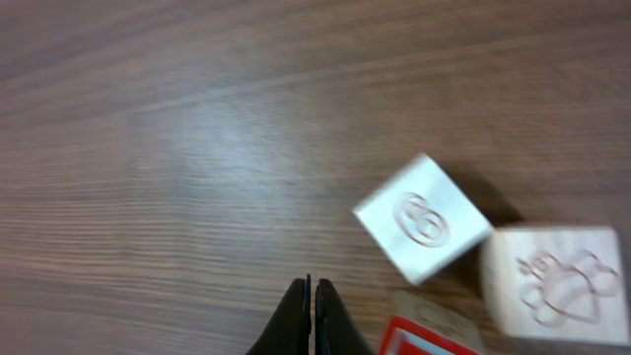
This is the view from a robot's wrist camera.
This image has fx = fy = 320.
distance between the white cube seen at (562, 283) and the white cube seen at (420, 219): 4.1 centimetres.
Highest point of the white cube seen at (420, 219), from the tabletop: 3.1 centimetres.
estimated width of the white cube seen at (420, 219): 3.0 centimetres.
